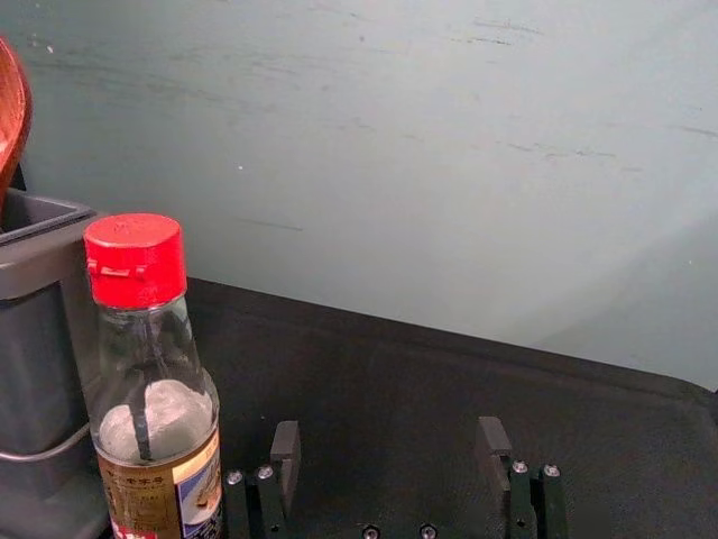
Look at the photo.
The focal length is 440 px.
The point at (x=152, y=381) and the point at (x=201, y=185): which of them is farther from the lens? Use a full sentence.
Between the point at (x=152, y=381) and the point at (x=201, y=185), the one lying at greater depth is the point at (x=201, y=185).
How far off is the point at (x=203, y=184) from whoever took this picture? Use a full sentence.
The estimated depth of the point at (x=203, y=184) from the camera is 74.1 centimetres.
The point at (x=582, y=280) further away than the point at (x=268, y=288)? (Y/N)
N
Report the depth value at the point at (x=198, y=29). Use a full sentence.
The point at (x=198, y=29) sits 63.6 centimetres from the camera.
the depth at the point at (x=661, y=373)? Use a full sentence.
The distance between the camera and the point at (x=661, y=373) comes out to 73.7 centimetres.
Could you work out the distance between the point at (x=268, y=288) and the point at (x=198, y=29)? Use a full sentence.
The real-world distance between the point at (x=268, y=288) and the point at (x=198, y=29) is approximately 42.4 centimetres.
